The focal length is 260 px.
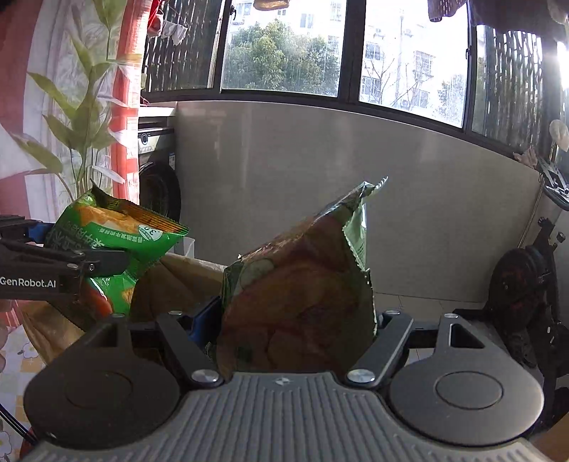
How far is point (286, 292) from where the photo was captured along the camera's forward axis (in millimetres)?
105

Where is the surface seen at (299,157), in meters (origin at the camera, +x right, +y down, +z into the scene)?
(0.087, -0.383, 1.280)

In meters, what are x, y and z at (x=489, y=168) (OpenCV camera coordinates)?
(1.161, -0.369, 1.117)

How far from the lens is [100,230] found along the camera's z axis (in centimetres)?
16.6

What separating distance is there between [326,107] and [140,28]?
981 millimetres

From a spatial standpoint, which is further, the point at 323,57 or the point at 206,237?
the point at 206,237

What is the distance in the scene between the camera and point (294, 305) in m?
0.103

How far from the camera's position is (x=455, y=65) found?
41.72 inches

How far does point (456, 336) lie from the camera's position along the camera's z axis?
0.073 metres

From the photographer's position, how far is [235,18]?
1137mm

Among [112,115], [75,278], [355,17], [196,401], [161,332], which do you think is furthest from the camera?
[355,17]

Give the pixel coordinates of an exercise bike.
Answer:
(530, 281)

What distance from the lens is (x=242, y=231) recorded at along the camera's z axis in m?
1.475

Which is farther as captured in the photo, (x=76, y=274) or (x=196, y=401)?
(x=76, y=274)

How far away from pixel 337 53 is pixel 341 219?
1473mm

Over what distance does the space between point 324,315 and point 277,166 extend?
127.0 centimetres

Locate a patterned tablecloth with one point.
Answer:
(14, 359)

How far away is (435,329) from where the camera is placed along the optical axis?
0.079m

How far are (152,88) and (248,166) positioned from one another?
0.903m

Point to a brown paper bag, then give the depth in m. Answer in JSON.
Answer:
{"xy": [178, 281], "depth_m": 0.305}
